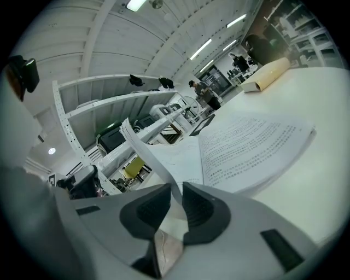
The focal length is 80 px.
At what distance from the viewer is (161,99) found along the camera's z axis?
1405 mm

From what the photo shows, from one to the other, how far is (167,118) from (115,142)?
0.581 m

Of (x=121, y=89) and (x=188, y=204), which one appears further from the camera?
(x=121, y=89)

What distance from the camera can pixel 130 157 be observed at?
3.209 ft

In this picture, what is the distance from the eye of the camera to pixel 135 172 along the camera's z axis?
192.2cm

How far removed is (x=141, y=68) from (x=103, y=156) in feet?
8.588

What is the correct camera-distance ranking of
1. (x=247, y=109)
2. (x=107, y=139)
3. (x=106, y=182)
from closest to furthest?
(x=247, y=109) → (x=106, y=182) → (x=107, y=139)

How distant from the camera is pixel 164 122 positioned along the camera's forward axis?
2.785 feet

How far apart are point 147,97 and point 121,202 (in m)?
1.192

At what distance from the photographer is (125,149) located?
18.51 inches

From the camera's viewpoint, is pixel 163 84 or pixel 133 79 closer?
pixel 133 79

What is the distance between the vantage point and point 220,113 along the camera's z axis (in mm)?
371

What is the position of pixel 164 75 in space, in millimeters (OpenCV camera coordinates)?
(-498, -2735, 2891)

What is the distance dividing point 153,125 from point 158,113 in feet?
1.271

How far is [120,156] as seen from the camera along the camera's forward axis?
1.458 feet

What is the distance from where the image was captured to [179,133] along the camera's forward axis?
16.117 ft

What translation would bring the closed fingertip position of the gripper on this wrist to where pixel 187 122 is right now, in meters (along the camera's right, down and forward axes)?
(0.314, -0.565, 2.048)

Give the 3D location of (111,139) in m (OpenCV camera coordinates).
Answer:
(-0.491, -0.013, 0.537)

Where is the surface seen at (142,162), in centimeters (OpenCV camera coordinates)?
(-92.6, 58.2, 213.2)

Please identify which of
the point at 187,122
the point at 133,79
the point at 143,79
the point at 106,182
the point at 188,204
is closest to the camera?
the point at 188,204

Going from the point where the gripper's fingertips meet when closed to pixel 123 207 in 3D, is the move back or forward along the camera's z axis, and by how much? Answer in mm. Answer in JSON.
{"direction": "back", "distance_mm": 59}

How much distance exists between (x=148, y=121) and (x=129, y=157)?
51.7 cm

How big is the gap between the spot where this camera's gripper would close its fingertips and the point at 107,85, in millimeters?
1263

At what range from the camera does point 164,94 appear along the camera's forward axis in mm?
1279

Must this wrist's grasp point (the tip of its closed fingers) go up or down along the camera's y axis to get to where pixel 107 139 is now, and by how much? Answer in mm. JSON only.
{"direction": "up", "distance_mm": 66}

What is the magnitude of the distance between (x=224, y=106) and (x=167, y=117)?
0.626m

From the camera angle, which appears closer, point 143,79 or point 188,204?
point 188,204
